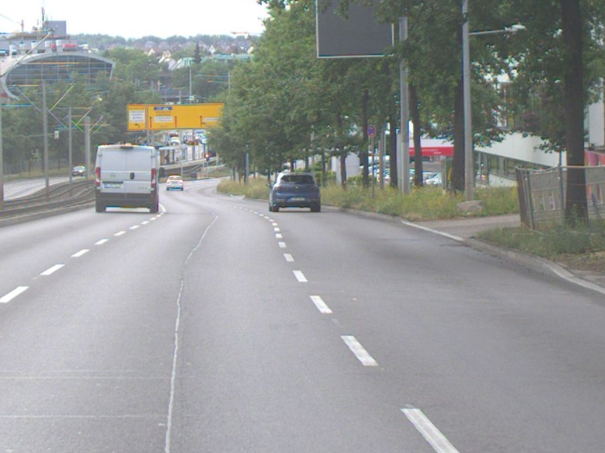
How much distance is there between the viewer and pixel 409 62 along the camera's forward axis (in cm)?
7938

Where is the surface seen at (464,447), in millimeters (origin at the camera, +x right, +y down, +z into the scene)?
(836, 1137, 12547)

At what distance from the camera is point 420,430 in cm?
1352

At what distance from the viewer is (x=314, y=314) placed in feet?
74.8

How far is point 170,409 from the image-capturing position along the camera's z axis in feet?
46.7

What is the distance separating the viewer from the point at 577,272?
31201mm

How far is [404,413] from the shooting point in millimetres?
14302

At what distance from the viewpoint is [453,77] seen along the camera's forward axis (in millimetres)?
76867

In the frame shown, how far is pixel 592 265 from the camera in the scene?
31456 millimetres

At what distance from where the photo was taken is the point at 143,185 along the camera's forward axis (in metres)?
78.6
